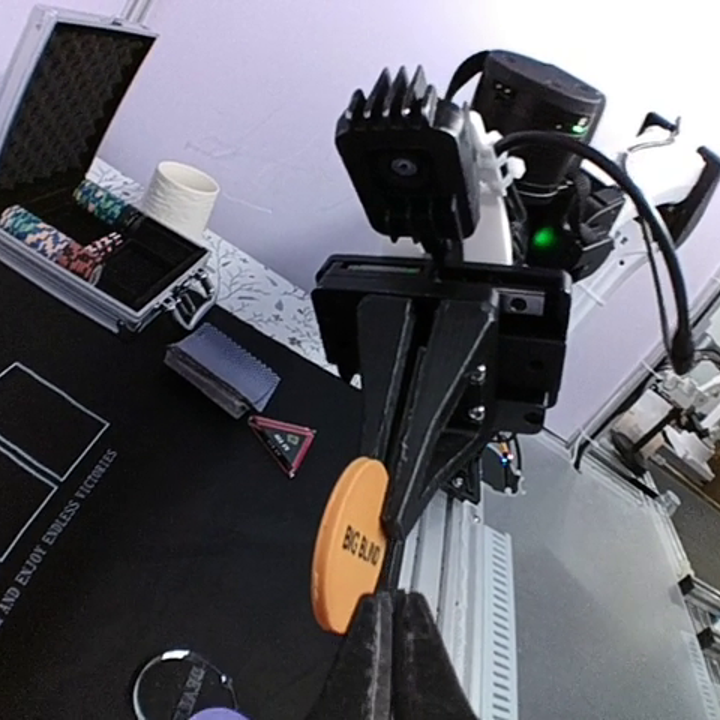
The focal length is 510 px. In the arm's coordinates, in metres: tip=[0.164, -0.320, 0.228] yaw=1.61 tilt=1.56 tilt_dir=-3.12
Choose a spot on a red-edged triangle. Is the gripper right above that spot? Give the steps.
Red-edged triangle: pixel (290, 441)
Where the gripper would land: (392, 612)
Offset right in the image ≈ 0.023 m, ignoring height (the point only appears left of the landing spot because of the viewpoint)
Offset up in the image ≈ 0.311 m
Image right, in the arm's axes = (cos(yaw), sin(yaw)) = (cos(1.61), sin(1.61)) = (-0.039, 0.999)
Image up, in the arm's axes = (-sin(yaw), cos(yaw)) = (-0.999, -0.039)
Move = offset right × image right + offset up × image up = 0.023 × (-0.039, 0.999) + 0.311 × (-0.999, -0.039) = (-0.312, 0.011) m
Goal = tip + move = (0.164, -0.320) + (-0.312, 0.011) = (-0.148, -0.309) m
Length of the move = √((-0.312)² + 0.011²) = 0.312 m
Lined up (within 0.02 m)? 0.312 ≥ 0.02, so no
